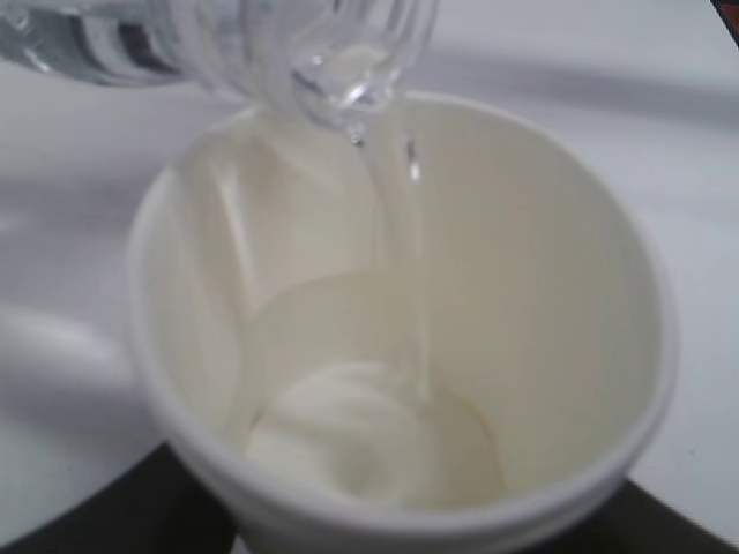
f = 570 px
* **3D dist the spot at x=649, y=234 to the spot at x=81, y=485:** 9.1 inches
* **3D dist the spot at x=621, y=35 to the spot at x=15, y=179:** 15.8 inches
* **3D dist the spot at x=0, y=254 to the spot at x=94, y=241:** 1.3 inches
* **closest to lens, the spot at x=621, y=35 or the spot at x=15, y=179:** The spot at x=15, y=179
